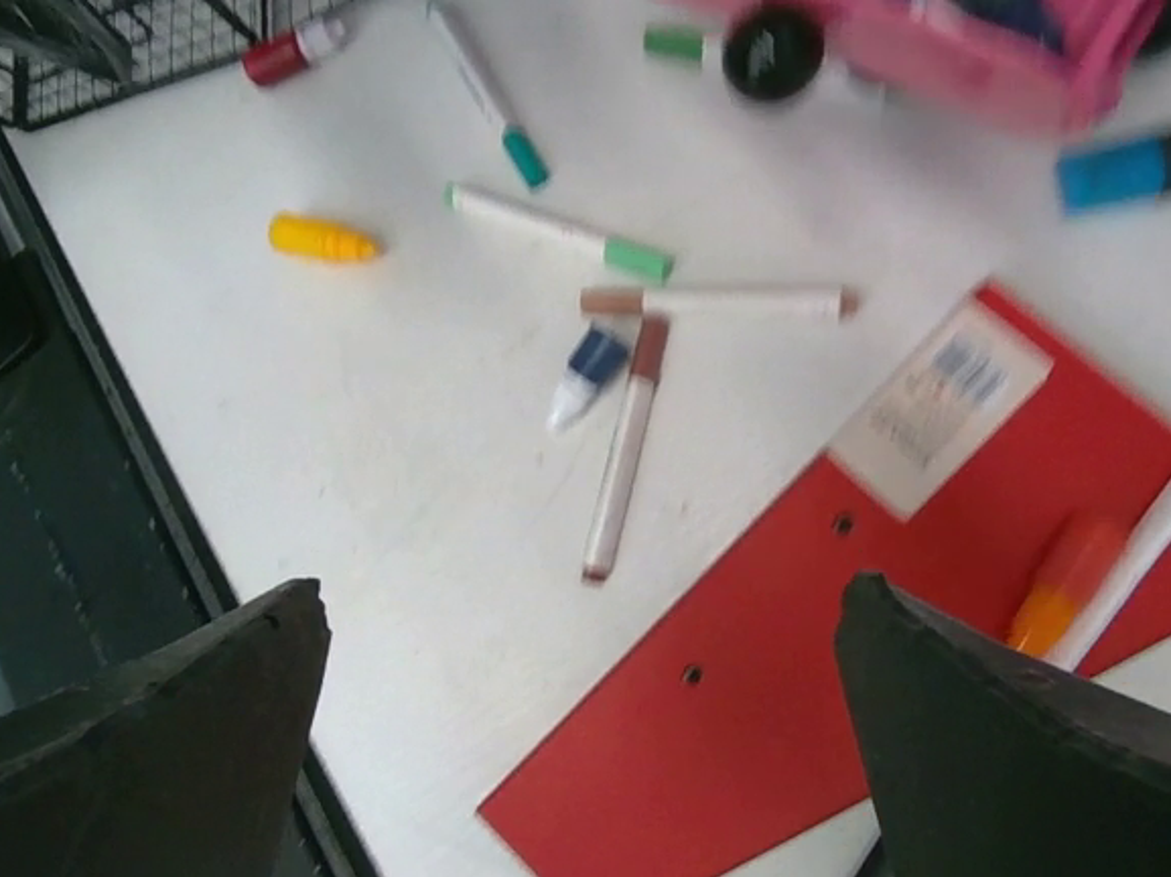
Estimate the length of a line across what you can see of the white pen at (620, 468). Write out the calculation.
True size ≈ 12.2 cm
Edges: (593, 584), (657, 317)
Size in the image = √((657 − 593)² + (584 − 317)²) = 275 px
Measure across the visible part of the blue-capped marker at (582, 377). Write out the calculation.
True size ≈ 4.9 cm
Edges: (549, 423), (614, 335)
Size in the image = √((614 − 549)² + (423 − 335)²) = 109 px
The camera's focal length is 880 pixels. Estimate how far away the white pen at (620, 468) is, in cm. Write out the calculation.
Distance = focal length × true size ÷ size in the image = 880 × 12.2 ÷ 275 = 39.0 cm
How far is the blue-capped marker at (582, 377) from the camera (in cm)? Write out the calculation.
Distance = focal length × true size ÷ size in the image = 880 × 4.9 ÷ 109 = 39.6 cm
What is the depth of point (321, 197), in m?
0.466
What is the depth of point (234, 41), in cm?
49.3
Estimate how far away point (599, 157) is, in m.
0.420
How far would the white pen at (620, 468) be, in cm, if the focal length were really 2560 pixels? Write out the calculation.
Distance = focal length × true size ÷ size in the image = 2560 × 12.2 ÷ 275 = 113.6 cm
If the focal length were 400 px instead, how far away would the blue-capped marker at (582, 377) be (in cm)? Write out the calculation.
Distance = focal length × true size ÷ size in the image = 400 × 4.9 ÷ 109 = 18.0 cm
